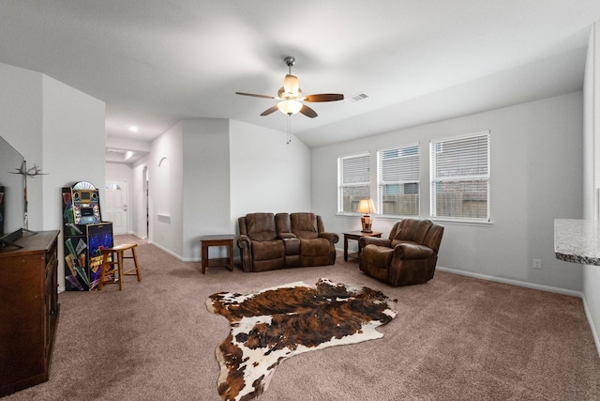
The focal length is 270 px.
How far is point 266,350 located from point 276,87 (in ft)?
10.6

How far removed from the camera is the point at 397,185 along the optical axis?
523 cm

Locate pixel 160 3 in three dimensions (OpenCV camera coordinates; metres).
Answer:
(-1.13, -1.59, 2.15)

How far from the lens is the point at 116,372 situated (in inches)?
75.4

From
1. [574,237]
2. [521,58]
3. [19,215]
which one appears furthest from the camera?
[521,58]

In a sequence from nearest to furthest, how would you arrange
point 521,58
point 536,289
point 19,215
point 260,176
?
1. point 19,215
2. point 521,58
3. point 536,289
4. point 260,176

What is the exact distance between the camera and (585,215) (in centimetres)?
296

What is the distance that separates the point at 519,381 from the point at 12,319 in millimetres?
3410

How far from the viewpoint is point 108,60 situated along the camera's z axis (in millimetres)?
3037

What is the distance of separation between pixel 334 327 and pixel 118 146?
6.84m

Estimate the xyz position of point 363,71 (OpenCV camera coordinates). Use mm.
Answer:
(780, -1584, 3277)

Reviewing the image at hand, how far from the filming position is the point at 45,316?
73.9 inches

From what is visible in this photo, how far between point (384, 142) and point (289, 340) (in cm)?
427

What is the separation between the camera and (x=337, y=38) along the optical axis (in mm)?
2596

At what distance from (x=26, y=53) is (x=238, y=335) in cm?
377

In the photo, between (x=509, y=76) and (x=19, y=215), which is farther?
(x=509, y=76)

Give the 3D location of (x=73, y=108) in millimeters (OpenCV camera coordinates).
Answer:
(-3251, -1319, 3816)

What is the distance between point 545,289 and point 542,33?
309 centimetres

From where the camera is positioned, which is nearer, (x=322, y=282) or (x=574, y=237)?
(x=574, y=237)

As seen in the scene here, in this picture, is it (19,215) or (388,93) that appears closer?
(19,215)

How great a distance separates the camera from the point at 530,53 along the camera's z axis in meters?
2.85

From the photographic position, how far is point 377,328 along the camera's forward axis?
2.54m

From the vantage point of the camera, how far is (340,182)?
6316mm
